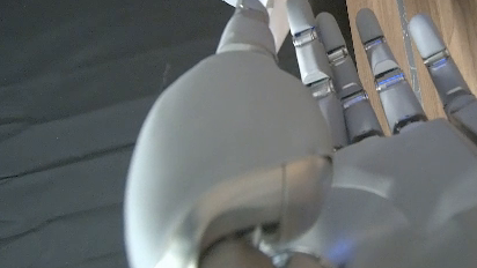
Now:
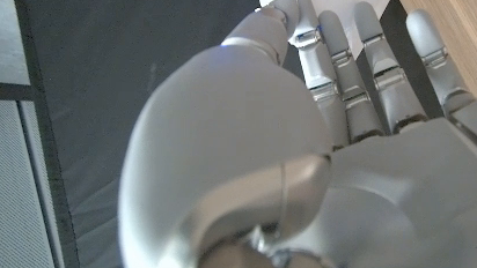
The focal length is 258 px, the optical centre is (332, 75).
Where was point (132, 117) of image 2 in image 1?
[37, 28]
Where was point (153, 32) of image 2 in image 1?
out of view
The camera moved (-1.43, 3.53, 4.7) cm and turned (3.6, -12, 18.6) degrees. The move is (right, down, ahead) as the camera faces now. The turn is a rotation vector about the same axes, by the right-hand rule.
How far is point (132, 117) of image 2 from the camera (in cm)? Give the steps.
In image 1: (37, 28)
Lens distortion: small
With the camera's turn undone = (37, 28) rotated by (-3.6, 12, -18.6) degrees = (141, 123)
Shift in x = 141 - 132 = 9 px, too small to triangulate
Estimated depth ≈ 57.8 cm
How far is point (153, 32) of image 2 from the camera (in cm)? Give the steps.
In image 1: out of view, so can't triangulate
Estimated depth ≈ 60.9 cm
